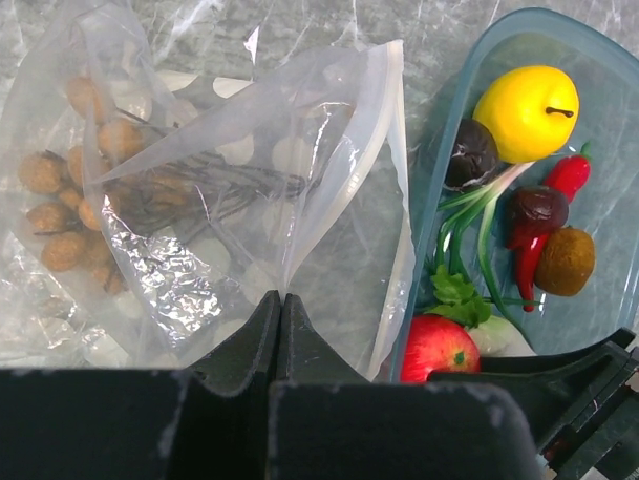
Prompt: From the camera's view, which way would the red apple have to be slid to move it toward the gripper, left or right?
Response: left

Prompt: Because of the red apple, which side of the frame is the risky lane, right or left?
Response: right

